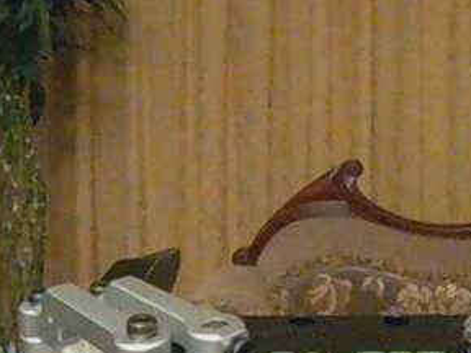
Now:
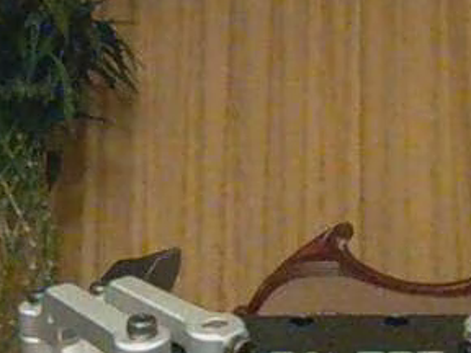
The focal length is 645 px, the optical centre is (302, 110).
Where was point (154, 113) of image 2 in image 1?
[148, 43]
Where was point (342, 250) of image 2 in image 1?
[351, 189]
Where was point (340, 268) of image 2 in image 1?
[350, 208]
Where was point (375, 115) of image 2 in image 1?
[387, 42]
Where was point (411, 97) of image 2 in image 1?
[427, 22]
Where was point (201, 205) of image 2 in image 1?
[201, 140]
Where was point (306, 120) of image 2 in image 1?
[312, 48]
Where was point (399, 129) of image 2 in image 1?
[414, 58]
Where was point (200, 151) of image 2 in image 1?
[198, 83]
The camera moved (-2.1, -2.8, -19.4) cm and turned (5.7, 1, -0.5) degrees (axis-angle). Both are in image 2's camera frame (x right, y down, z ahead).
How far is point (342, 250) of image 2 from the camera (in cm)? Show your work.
Match in image 1: (351, 189)
Lens distortion: small
Corrected for the turn = (351, 189) rotated by (-5.7, -1, 0.5) degrees = (339, 255)
Parallax in y = 255 − 250 = 5 px, too small to triangulate
Depth ≈ 201.8 cm
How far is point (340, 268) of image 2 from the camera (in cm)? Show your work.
Match in image 1: (350, 208)
Lens distortion: small
Corrected for the turn = (350, 208) rotated by (-5.7, -1, 0.5) degrees = (338, 275)
Parallax in y = 275 − 268 = 7 px, too small to triangulate
Depth ≈ 199.8 cm
